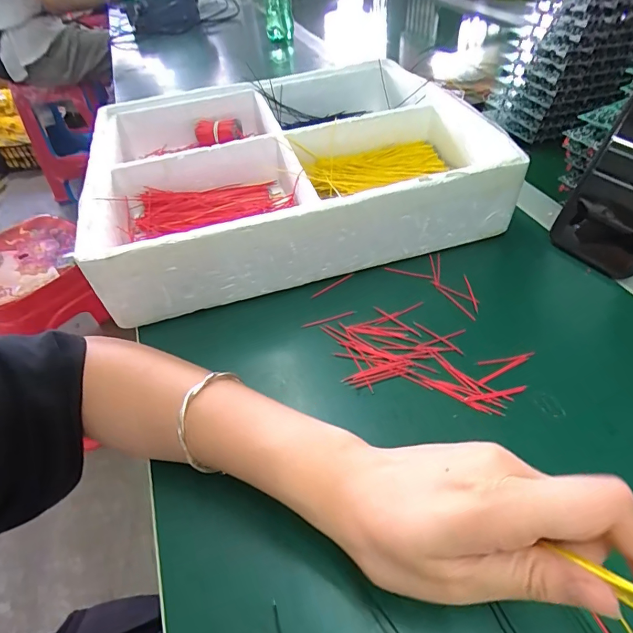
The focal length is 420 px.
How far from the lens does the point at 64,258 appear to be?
0.947 m

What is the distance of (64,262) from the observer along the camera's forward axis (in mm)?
947

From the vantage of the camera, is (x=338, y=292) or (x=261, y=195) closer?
(x=338, y=292)

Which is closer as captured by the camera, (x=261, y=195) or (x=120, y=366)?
(x=120, y=366)

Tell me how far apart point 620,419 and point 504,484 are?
0.834ft

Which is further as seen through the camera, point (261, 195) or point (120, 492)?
point (120, 492)

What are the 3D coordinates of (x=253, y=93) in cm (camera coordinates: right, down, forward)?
(-7.8, -27.7, 52.5)

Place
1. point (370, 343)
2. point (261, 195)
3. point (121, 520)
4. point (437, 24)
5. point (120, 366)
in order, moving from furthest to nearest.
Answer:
point (437, 24)
point (121, 520)
point (261, 195)
point (370, 343)
point (120, 366)

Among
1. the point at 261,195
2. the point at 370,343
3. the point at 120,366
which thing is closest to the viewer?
the point at 120,366

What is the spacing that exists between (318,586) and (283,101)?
53.3cm

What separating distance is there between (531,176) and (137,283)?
525mm

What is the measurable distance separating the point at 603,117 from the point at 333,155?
25.0 cm

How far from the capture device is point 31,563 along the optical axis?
3.114ft

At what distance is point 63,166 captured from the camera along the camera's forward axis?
7.847ft

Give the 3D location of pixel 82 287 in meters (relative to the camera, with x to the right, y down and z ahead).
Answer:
(-0.539, -0.067, 0.972)

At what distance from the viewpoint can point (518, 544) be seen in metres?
0.150

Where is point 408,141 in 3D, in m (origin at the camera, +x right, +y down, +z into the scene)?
(0.102, -0.195, 0.470)

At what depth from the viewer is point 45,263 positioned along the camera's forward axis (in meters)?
0.956

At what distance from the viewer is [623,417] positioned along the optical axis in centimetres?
33.9

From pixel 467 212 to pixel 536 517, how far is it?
0.938 ft

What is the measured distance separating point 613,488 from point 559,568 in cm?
3.3

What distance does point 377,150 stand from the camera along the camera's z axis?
46.0 centimetres

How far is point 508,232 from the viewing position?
16.03 inches
